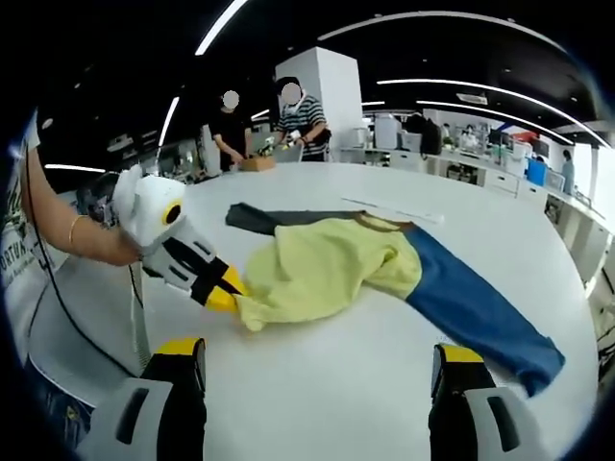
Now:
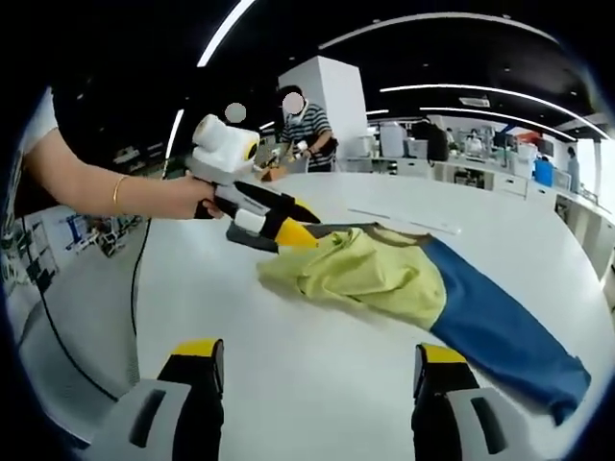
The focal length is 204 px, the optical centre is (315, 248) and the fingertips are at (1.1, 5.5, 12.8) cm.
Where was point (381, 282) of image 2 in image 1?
[364, 259]
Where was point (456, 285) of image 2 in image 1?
[432, 265]
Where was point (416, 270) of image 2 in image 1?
[396, 250]
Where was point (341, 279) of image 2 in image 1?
[330, 259]
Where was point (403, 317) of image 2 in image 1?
[381, 288]
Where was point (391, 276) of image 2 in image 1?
[374, 256]
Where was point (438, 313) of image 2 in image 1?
[414, 286]
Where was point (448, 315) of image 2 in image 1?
[423, 288]
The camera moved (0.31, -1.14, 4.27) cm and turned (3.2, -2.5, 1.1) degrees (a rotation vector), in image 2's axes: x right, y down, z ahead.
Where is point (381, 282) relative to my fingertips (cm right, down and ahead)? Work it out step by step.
In image 1: (364, 259)
Lens distortion: too large to triangulate
Depth ≈ 20.4 cm
Right of the camera ≈ 6.9 cm
Down from the camera ≈ 3.6 cm
Offset = (right, down, depth) − fingertips = (6.9, 3.6, 20.4) − (1.1, 5.5, 12.8) = (5.8, -1.9, 7.6) cm
Between the fingers? no
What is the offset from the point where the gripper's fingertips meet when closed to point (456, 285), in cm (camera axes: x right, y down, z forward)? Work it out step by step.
In image 1: (432, 265)
Lens distortion: too large to triangulate
Depth ≈ 21.7 cm
Right of the camera ≈ 18.4 cm
Down from the camera ≈ 4.8 cm
Offset = (right, down, depth) − fingertips = (18.4, 4.8, 21.7) − (1.1, 5.5, 12.8) = (17.3, -0.7, 8.9) cm
Between the fingers? no
